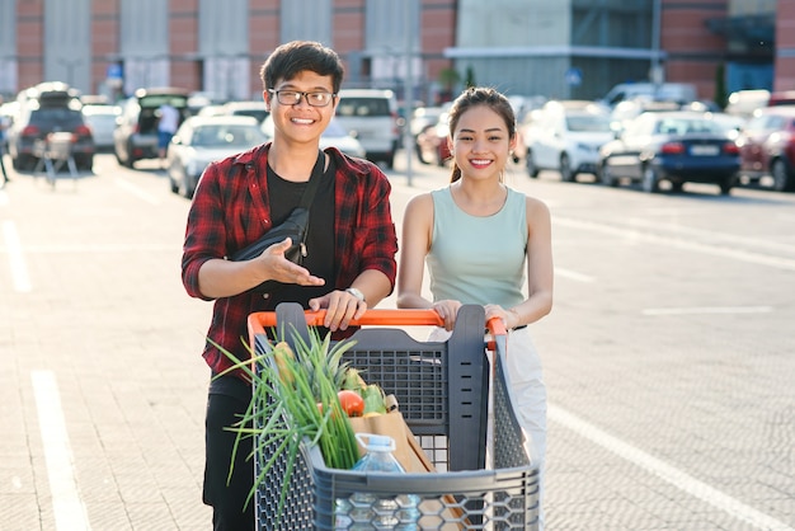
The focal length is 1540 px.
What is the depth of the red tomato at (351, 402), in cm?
328.3
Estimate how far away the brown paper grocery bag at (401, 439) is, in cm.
334.2
